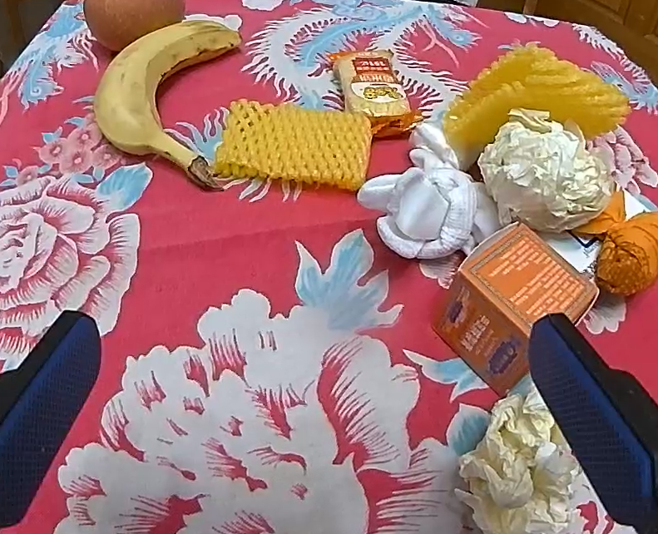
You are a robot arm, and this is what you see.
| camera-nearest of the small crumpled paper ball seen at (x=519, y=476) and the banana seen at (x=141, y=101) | small crumpled paper ball |
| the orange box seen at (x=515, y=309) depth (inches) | 7.3 |
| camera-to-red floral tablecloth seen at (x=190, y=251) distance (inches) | 9.7 |
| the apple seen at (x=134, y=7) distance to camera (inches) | 12.1 |
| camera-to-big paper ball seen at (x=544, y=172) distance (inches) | 7.9 |
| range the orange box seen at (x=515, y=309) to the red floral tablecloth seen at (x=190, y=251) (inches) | 6.0 |
